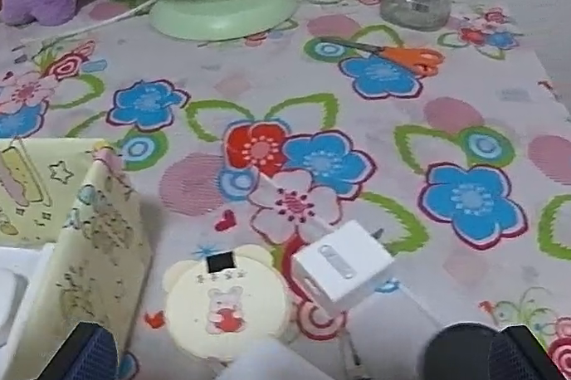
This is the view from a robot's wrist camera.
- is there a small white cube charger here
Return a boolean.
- True
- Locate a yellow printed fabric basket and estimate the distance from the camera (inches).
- (107,230), 9.6 inches
